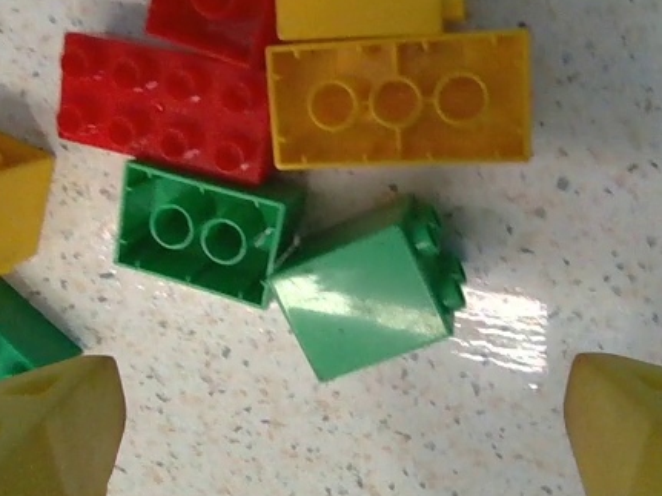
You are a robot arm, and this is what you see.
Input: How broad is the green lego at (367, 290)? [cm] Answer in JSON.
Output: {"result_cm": 4.8}
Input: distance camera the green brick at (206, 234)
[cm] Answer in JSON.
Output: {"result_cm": 16.8}
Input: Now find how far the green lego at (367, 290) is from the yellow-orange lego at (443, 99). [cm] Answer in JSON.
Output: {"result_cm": 5.2}
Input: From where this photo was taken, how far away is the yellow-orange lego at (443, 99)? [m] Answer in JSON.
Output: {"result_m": 0.149}
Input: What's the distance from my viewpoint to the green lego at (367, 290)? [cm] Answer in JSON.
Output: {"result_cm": 15.2}
